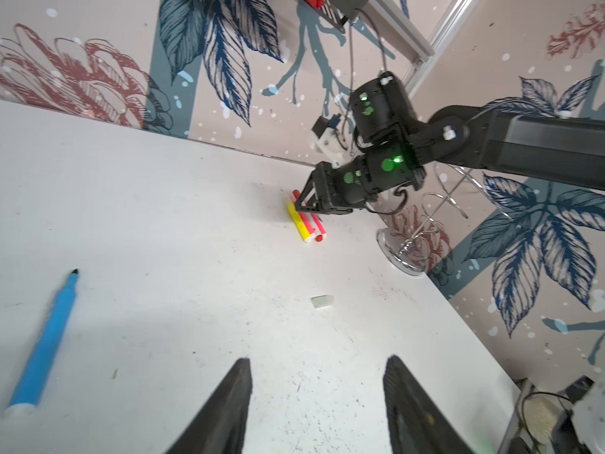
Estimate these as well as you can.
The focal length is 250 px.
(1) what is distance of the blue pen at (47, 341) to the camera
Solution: Its depth is about 22.9 cm.
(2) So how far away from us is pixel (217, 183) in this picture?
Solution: I'd estimate 50.9 cm.
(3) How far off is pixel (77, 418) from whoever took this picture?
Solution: 21.7 cm or so.
